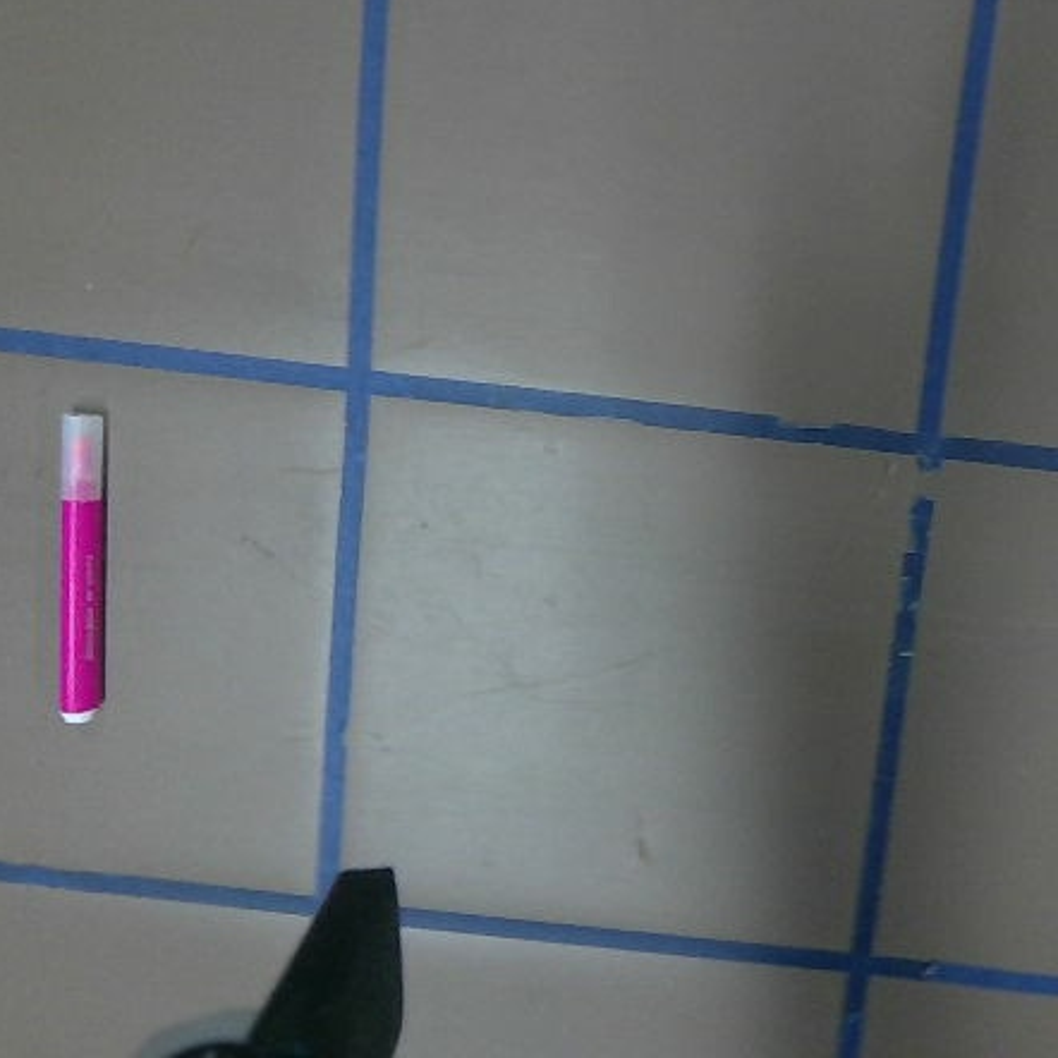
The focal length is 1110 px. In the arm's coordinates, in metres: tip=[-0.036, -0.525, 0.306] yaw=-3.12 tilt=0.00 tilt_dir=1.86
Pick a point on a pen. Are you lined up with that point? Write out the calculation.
Pen: at (82, 513)
Where the gripper would land: (679, 535)
Gap right in the picture ≈ -0.252 m
Gap up in the picture ≈ 0.017 m
Picture right, in the arm's axes = (cos(yaw), sin(yaw)) = (cos(-3.12), sin(-3.12)) = (-1.000, -0.022)
Picture up, in the arm's axes = (-sin(yaw), cos(yaw)) = (0.022, -1.000)
Move = gap right × picture right + gap up × picture up = -0.252 × (-1.000, -0.022) + 0.017 × (0.022, -1.000) = (0.252, -0.011) m
New position = tip + move = (-0.036, -0.525) + (0.252, -0.011) = (0.216, -0.536) m
Distance to move = √(0.252² + (-0.011)²) = 0.252 m
Lined up (within 0.02 m)? 0.252 ≥ 0.02, so no
